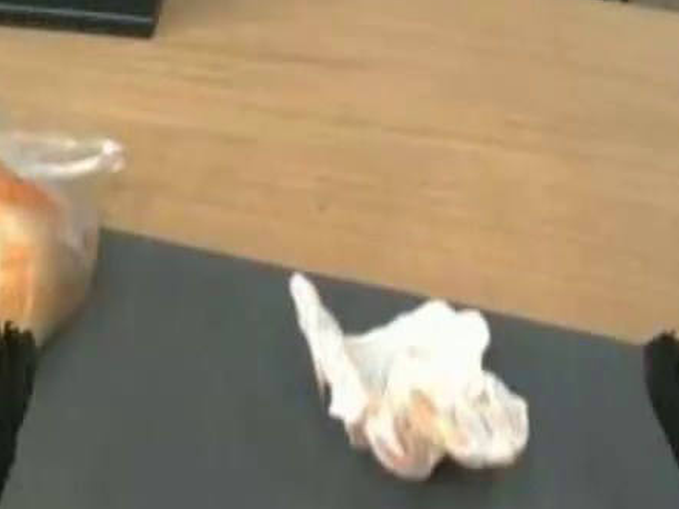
farther object (point (588, 204) | the small crumpled white tissue at (414, 392)): point (588, 204)
farther object (point (241, 23) | point (321, 145)): point (241, 23)
point (644, 122) depth value (inches): 17.1
Euclidean distance the small crumpled white tissue at (414, 392) to point (241, 23) (inches): 9.9
point (355, 139) z distance from camera (inches): 15.5
spatial distance point (277, 128) to point (321, 145) (inches): 1.0
